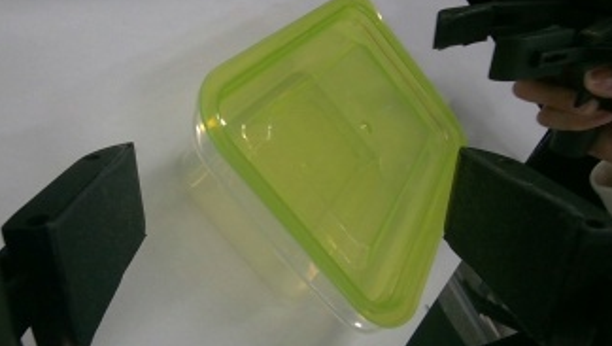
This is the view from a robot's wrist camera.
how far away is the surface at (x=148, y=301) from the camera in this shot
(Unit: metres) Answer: 0.138
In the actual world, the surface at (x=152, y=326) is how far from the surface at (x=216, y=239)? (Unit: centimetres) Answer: 4.3
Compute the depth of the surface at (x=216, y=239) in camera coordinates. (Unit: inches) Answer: 6.6
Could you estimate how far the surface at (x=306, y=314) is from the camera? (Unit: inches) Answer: 7.2
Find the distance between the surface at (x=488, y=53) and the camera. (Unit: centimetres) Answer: 51.1
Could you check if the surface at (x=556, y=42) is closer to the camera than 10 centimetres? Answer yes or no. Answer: No.
